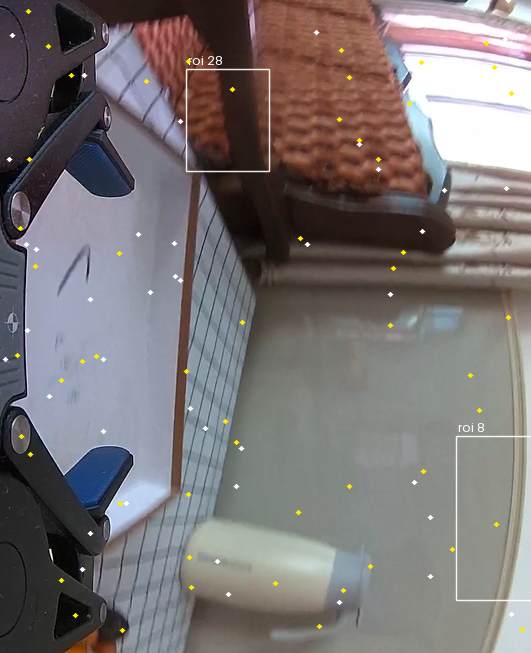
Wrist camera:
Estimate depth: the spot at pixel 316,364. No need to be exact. 73 centimetres.
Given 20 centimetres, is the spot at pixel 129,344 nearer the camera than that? No.
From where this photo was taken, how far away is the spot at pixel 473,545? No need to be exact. 52 centimetres.
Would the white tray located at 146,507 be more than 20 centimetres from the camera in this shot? Yes.
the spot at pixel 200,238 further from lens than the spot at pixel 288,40 No.
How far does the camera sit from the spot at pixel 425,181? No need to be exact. 69 centimetres.
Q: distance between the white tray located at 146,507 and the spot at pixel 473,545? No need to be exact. 58 centimetres.
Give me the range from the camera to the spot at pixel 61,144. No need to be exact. 7 centimetres.
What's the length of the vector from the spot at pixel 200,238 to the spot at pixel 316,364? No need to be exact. 36 centimetres.
